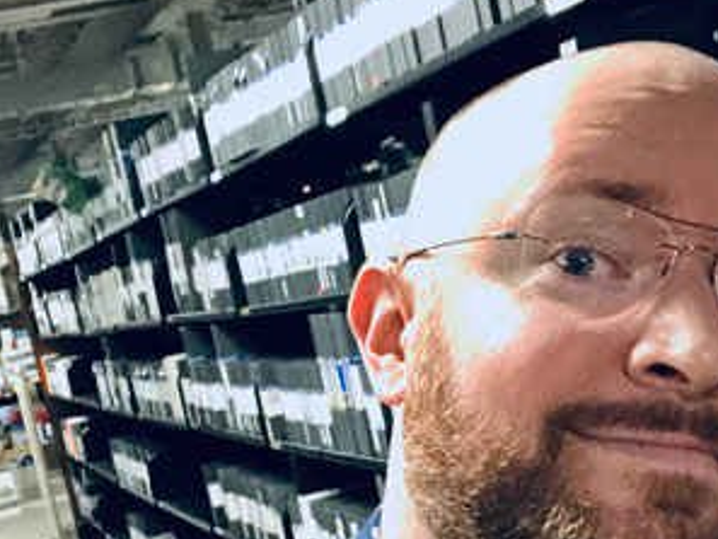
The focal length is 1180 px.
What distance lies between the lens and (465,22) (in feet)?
8.53

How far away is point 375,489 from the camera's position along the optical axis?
3580 millimetres

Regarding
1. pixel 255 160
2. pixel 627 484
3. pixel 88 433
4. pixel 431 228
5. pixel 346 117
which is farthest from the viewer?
pixel 88 433

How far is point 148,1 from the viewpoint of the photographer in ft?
27.9

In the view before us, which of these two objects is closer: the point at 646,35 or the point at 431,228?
the point at 431,228

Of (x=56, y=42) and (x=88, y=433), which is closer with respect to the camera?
(x=88, y=433)

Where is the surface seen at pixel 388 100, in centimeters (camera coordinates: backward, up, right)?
(-302, 42, 7)

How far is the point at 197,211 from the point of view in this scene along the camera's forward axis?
484 centimetres

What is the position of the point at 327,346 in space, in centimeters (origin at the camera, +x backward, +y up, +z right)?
(-353, -23, -9)

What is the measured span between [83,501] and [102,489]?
0.53 metres

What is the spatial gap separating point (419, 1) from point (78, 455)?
225 inches

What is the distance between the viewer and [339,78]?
3290mm

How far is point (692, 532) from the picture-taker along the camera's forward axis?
0.90 m

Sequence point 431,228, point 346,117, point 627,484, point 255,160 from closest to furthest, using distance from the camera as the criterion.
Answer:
point 627,484 → point 431,228 → point 346,117 → point 255,160

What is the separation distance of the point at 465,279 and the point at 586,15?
1.39m

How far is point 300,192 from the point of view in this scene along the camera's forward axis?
4.67 m

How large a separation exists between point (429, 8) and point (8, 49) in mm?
7614

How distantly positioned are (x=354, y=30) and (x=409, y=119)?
346mm

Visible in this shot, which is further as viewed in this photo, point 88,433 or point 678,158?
point 88,433

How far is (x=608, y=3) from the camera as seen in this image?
2.24 metres

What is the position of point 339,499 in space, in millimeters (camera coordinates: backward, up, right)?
(-3706, -729, -61)

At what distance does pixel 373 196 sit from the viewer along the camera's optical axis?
3104mm

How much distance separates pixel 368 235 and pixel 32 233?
18.8 ft
